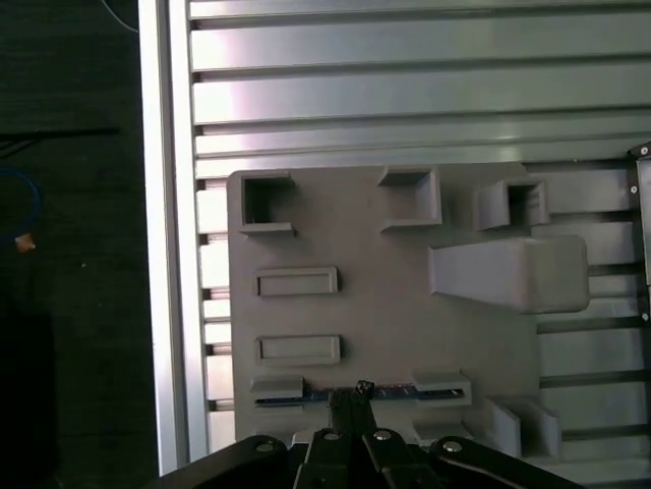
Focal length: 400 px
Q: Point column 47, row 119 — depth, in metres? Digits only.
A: 1.125
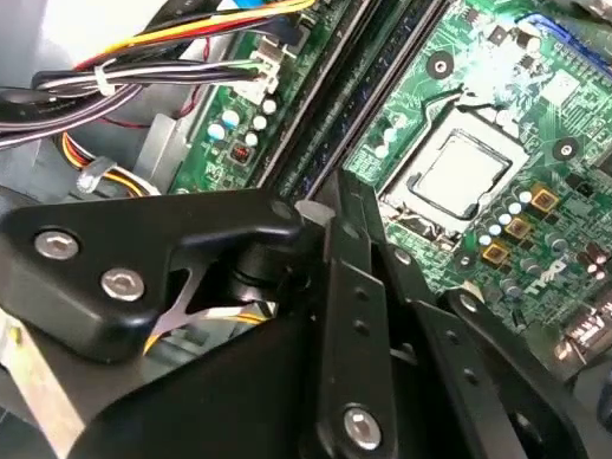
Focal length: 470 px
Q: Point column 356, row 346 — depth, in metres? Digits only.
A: 0.080
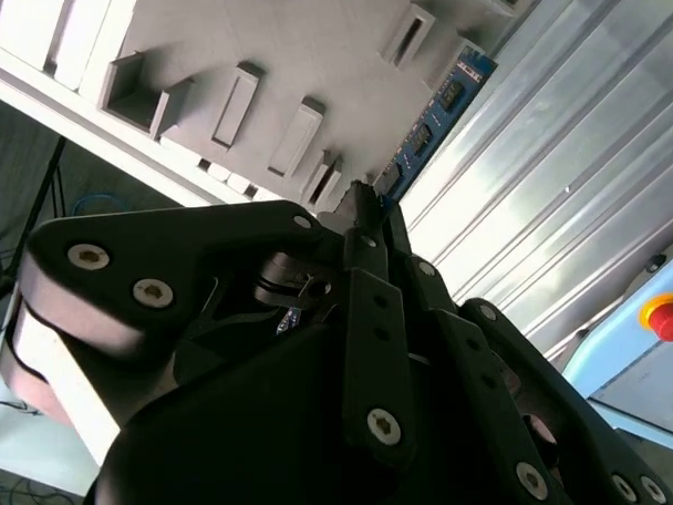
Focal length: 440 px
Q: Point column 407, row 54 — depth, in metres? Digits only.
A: 0.260
